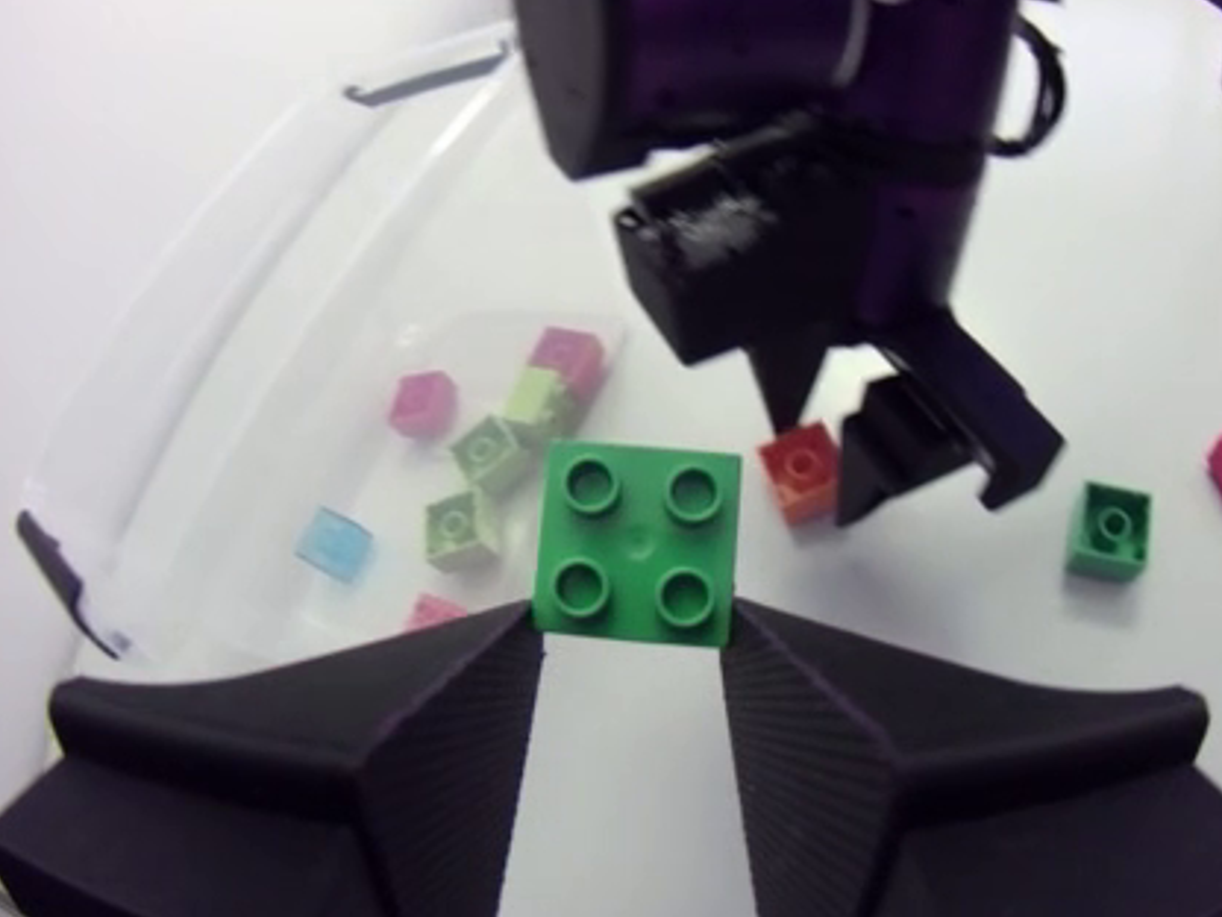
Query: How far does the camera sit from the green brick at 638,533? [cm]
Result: 10.5 cm
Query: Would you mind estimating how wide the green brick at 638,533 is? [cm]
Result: 3.1 cm
